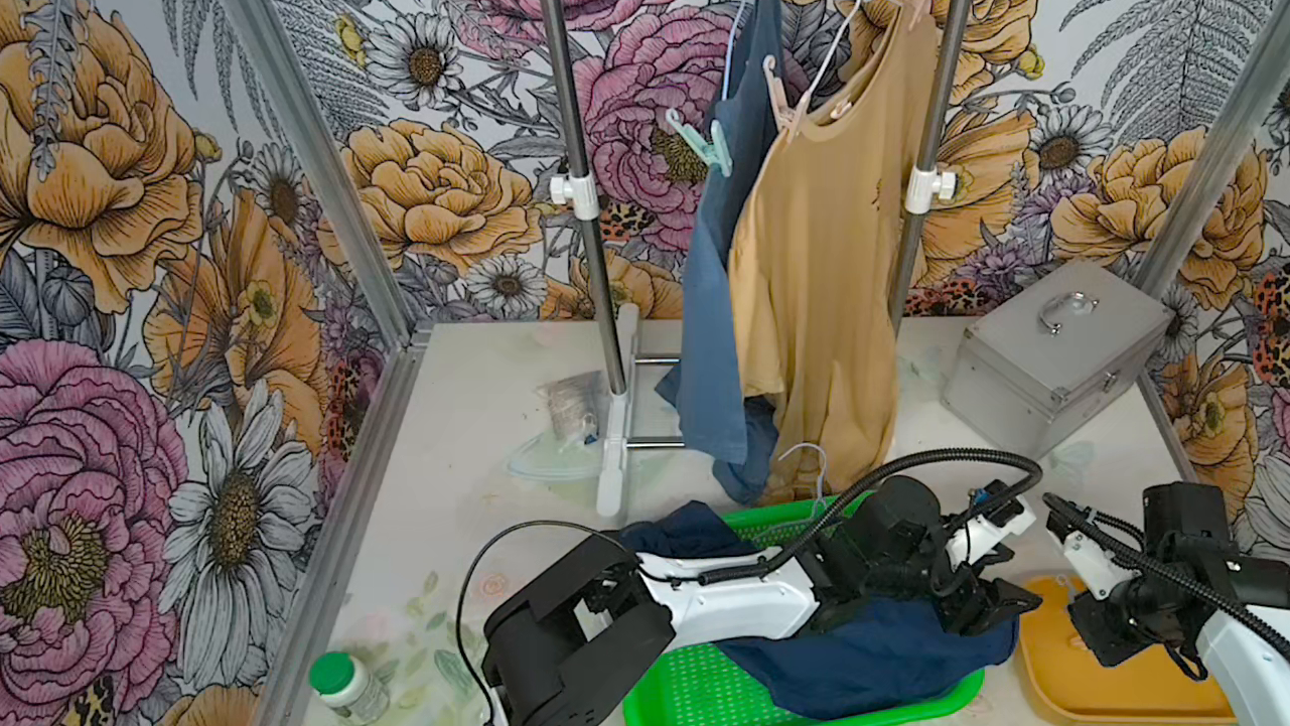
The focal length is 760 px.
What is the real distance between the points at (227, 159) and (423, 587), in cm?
54.2
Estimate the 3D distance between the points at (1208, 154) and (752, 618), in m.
0.910
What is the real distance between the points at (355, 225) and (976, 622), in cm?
96.7
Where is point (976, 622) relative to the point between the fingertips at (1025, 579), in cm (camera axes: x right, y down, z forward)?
-6.8, 2.7, -5.7
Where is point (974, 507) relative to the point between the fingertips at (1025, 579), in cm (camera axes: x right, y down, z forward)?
-8.1, -8.7, -9.2
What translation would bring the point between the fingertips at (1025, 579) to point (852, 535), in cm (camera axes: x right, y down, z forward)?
-19.3, -6.4, -10.2
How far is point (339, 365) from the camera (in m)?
1.097
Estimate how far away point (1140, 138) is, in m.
1.027
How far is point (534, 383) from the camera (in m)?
1.165
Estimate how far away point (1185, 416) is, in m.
1.138
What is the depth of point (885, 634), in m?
0.810
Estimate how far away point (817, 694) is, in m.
0.849
